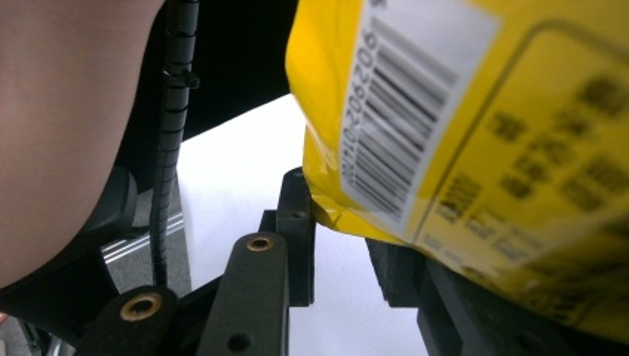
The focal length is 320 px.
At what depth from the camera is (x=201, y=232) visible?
28.9cm

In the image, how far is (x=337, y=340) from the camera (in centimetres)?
19.9

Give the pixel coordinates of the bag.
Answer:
(476, 134)

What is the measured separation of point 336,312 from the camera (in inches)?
8.32

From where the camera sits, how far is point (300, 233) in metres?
0.084

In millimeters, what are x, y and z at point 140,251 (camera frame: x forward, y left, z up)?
(1162, 629, -268)

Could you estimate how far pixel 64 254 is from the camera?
0.754ft

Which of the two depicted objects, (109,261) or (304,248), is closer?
(304,248)

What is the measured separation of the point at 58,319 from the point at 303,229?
0.339m

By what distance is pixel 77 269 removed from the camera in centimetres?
28.0

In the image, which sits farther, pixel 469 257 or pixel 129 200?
pixel 129 200

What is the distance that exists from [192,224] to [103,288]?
11.3 cm

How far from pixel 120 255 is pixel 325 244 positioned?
1.190 meters

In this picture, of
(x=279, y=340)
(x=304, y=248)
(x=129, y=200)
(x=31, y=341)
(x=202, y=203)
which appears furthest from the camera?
(x=31, y=341)

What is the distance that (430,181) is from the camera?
0.066 meters

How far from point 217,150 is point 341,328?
9.42 inches

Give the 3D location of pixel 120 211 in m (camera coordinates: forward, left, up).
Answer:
(0.248, 0.149, -0.026)

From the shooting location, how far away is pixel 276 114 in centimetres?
37.9
